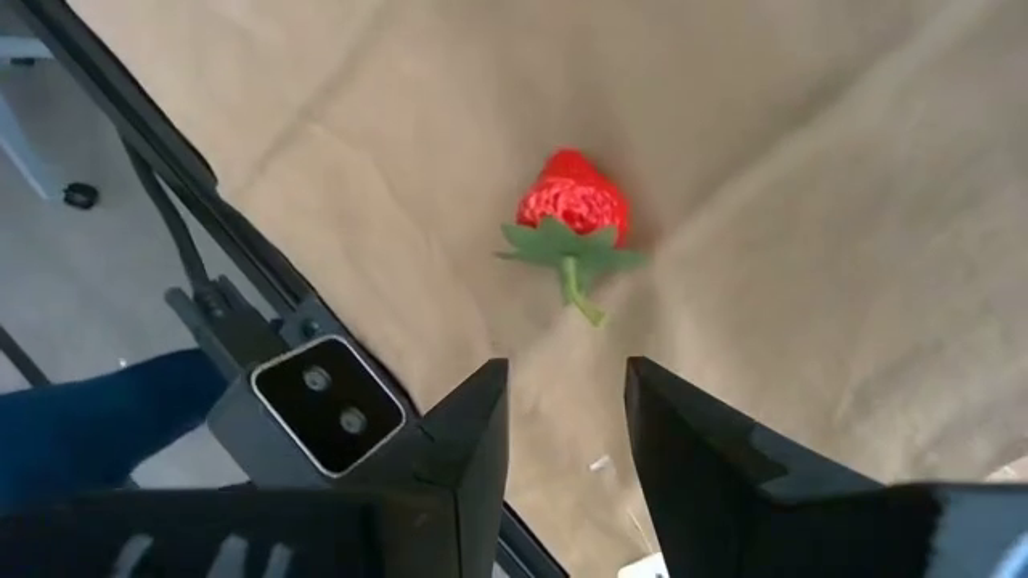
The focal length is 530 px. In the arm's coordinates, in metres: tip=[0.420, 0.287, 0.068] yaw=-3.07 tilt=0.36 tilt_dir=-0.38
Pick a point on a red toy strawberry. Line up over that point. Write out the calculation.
Red toy strawberry: pixel (569, 233)
Spot straight below the gripper: (625, 304)
Gap right in the picture ≈ -0.013 m
Gap up in the picture ≈ 0.026 m
Picture right, in the arm's axes = (cos(yaw), sin(yaw)) = (cos(-3.07), sin(-3.07)) = (-0.997, -0.072)
Picture up, in the arm's axes = (-sin(yaw), cos(yaw)) = (0.072, -0.997)
Move = gap right · picture right + gap up · picture up = -0.013 · (-0.997, -0.072) + 0.026 · (0.072, -0.997) = (0.015, -0.025) m
New position = tip + move = (0.420, 0.287) + (0.015, -0.025) = (0.435, 0.262) m
Length of the move = √(0.015² + (-0.025)²) = 0.029 m
Lined up to begin with (within 0.02 m)? 0.029 ≥ 0.02, so no
